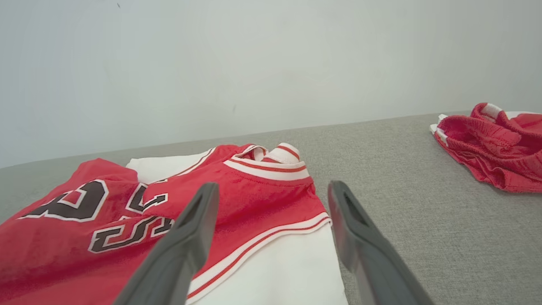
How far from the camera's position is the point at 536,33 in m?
0.536

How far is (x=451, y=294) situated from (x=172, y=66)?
64.2 centimetres

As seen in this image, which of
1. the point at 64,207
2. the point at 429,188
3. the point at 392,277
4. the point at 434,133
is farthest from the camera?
the point at 434,133

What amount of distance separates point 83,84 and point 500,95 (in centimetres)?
94.7

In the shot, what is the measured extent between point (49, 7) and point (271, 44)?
0.473 meters

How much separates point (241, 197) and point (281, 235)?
4.9 centimetres

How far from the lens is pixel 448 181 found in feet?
0.890

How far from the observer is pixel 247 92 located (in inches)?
25.30

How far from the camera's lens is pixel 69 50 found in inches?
25.31

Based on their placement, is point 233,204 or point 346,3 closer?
point 233,204

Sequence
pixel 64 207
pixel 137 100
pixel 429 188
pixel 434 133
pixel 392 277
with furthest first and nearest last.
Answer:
pixel 137 100 → pixel 434 133 → pixel 429 188 → pixel 64 207 → pixel 392 277

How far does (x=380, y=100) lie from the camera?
620 millimetres

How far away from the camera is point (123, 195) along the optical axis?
248 millimetres

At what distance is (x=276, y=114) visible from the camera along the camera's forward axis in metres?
0.657

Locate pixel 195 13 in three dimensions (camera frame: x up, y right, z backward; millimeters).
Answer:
(279, -152, -589)

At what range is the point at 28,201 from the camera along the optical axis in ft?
1.224

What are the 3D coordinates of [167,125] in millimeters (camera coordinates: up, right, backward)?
(64, -255, -695)

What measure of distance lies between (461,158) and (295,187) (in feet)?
0.640

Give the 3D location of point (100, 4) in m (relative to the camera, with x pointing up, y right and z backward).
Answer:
(0.301, -0.350, -0.599)

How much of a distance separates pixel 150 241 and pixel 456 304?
0.240m

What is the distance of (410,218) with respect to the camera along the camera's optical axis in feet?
0.771

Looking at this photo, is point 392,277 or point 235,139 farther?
point 235,139

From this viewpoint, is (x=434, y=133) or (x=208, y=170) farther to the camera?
(x=434, y=133)
